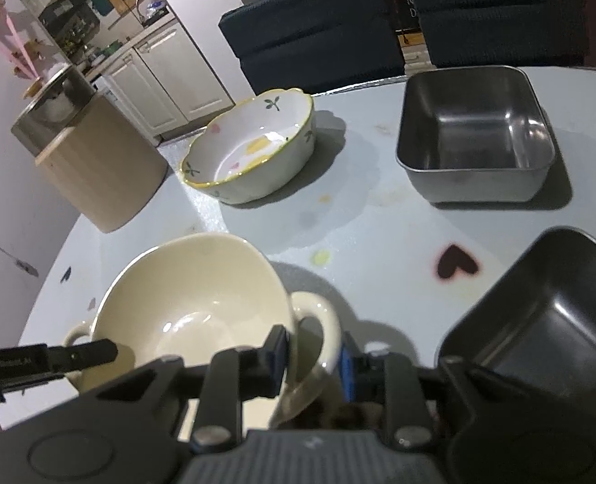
(1) Locate a cream bowl and estimate the distance from the camera (mm). Write skip for anything that's not in the picture.
Solution: (194,306), 222 mm
